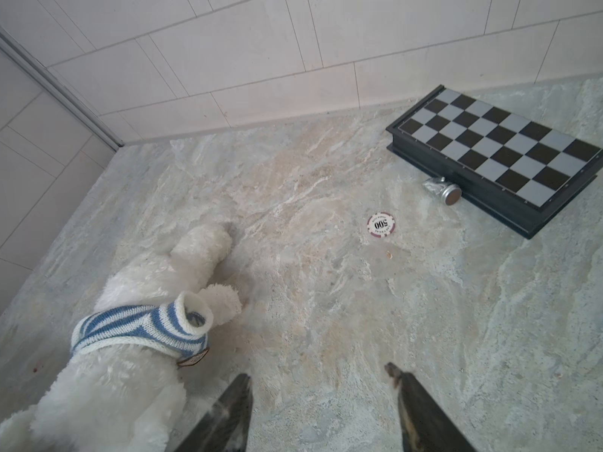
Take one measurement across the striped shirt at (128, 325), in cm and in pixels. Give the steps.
Actual span ~ 13.0 cm
Endpoints: (77, 323), (208, 329)
Span in the image = sqrt((208 - 77)**2 + (329 - 323)**2) = 131 px
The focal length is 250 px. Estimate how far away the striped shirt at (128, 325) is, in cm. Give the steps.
Depth = focal length * actual span / span in the image = 250 * 13.0 / 131 = 24.8 cm
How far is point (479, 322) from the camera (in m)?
0.285
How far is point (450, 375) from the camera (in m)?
0.270
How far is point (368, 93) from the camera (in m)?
0.519
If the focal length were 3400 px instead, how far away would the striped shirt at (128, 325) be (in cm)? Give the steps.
Depth = focal length * actual span / span in the image = 3400 * 13.0 / 131 = 337.4 cm
